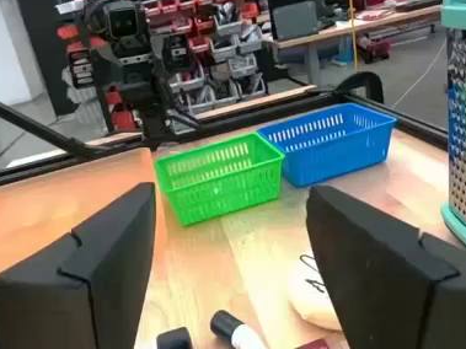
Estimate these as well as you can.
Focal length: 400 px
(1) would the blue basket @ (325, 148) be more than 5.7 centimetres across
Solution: Yes
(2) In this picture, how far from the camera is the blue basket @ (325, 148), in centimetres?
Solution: About 47.6 centimetres.
